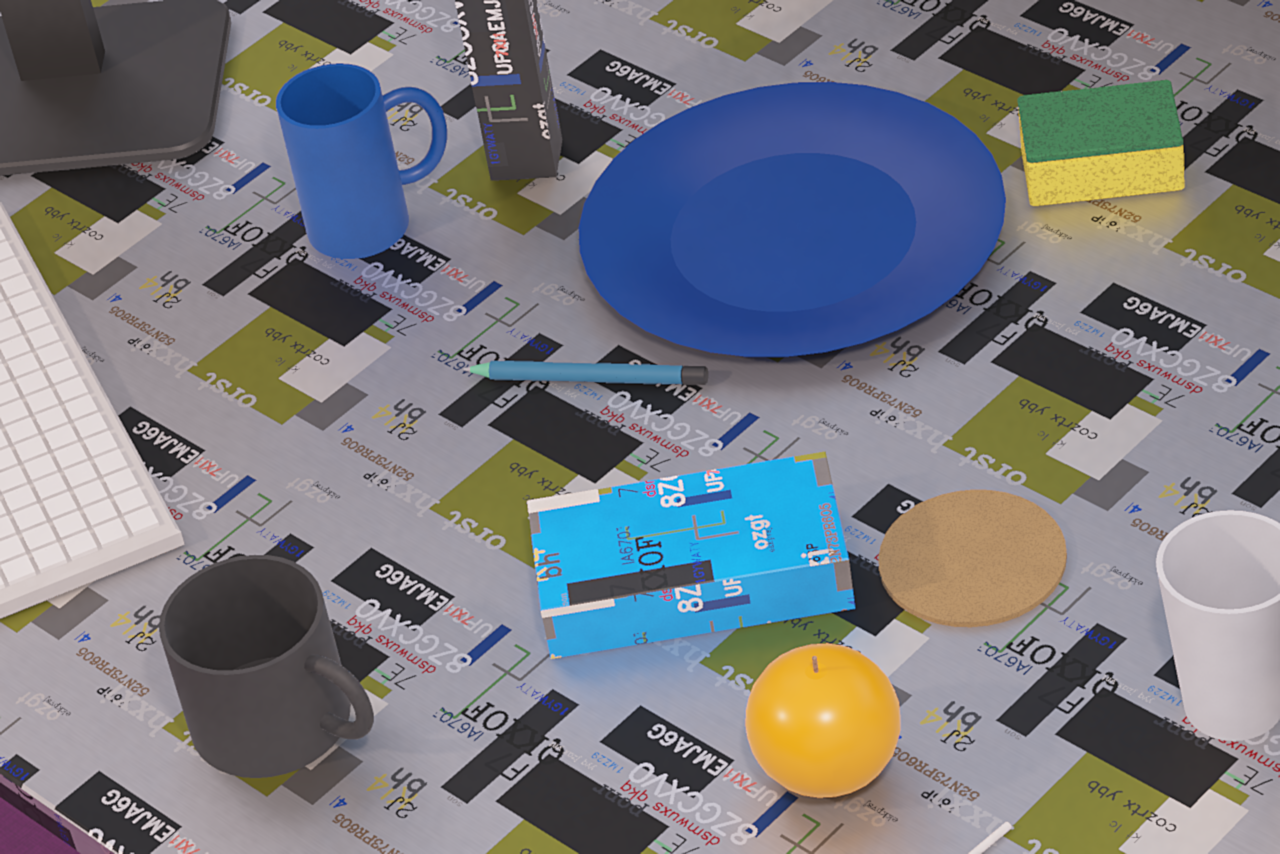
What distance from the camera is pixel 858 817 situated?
194.2cm

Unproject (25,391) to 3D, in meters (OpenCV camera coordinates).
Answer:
(-0.372, -0.022, 2.254)

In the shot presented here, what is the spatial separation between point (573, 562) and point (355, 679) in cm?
15.1

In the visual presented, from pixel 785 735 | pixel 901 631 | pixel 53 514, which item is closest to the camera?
pixel 785 735

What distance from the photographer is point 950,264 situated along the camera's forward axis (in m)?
2.237

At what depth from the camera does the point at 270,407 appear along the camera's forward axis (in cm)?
224.1

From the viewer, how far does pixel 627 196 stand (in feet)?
7.627

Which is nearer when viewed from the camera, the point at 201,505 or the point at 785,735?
the point at 785,735

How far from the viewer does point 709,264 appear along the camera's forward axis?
228.0cm

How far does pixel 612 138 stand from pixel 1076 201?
0.308 meters

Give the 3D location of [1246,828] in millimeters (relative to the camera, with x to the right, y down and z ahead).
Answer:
(310, 205, 1903)

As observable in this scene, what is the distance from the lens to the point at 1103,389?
7.081ft

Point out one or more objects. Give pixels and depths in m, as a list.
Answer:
- plate [792, 219]: 2.302 m
- coaster [972, 558]: 2.065 m

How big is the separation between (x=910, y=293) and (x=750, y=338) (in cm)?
10.1

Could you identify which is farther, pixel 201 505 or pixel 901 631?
pixel 201 505

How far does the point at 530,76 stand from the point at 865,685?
1.841 ft

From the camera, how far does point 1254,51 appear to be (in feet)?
7.784

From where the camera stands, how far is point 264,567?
6.657 feet
